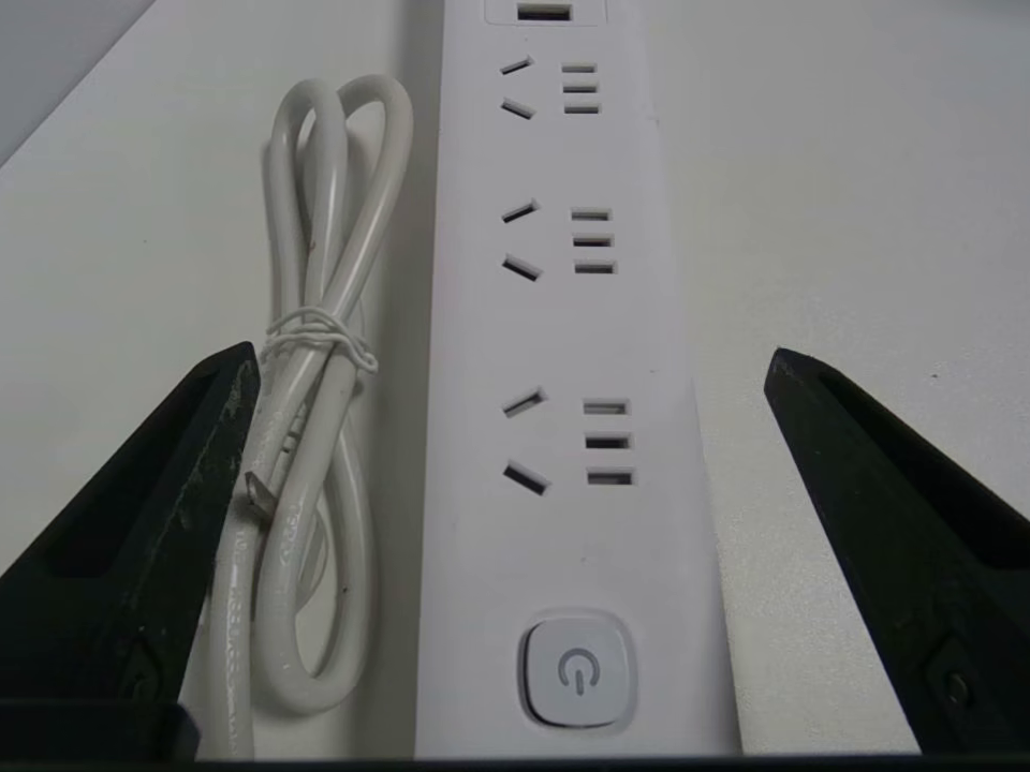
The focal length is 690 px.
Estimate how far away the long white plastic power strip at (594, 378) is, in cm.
12.4
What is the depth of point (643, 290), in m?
0.131
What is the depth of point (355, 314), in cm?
15.7
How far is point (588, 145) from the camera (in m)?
0.146
